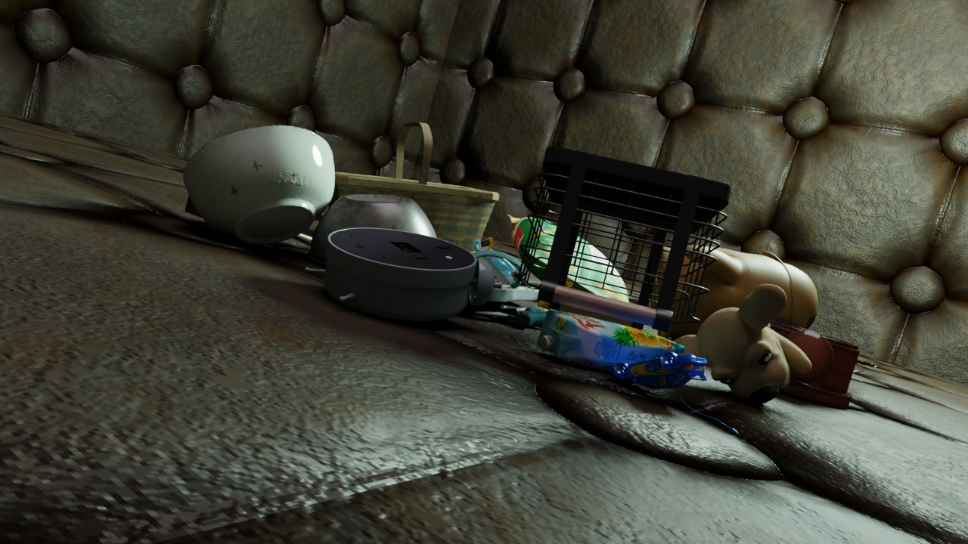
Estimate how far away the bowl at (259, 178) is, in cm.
72.1
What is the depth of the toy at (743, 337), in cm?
64.6
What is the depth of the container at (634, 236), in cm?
67.4
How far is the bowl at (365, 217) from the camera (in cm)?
75.7
